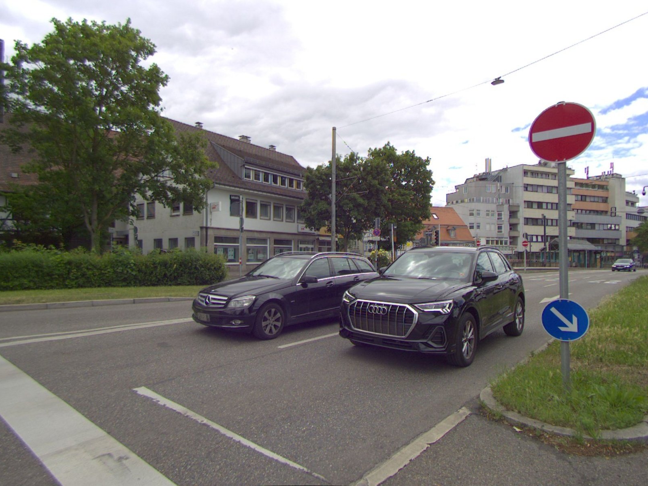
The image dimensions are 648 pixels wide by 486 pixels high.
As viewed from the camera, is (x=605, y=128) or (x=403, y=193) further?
(x=403, y=193)

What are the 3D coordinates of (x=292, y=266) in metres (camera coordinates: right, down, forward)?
(-0.71, 0.50, 8.85)

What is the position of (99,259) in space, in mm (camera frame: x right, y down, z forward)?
(-8696, 612, 15062)

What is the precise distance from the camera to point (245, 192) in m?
32.4

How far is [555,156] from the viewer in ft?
14.0

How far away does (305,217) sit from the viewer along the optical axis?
32.8 metres

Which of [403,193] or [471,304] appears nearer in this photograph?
[471,304]

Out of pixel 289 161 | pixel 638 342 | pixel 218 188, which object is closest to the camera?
pixel 638 342

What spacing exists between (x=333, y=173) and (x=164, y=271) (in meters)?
17.0

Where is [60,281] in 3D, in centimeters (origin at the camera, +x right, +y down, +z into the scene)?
(-966, 135, 1417)

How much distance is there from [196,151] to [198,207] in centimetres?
383

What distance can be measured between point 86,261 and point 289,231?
22.9 metres

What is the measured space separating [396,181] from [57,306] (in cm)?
3188

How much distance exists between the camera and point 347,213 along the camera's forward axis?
36513mm

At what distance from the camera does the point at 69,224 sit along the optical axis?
26955 mm

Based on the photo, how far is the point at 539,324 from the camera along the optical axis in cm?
433

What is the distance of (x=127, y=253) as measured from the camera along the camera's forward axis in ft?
51.6

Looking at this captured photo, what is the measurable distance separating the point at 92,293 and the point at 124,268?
519 cm

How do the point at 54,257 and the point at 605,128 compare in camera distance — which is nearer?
the point at 605,128

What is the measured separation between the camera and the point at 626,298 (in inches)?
392

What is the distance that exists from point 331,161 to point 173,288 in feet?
65.0

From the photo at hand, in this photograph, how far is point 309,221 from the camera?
106ft

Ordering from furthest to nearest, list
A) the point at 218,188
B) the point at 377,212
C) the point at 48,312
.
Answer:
the point at 377,212 > the point at 218,188 > the point at 48,312
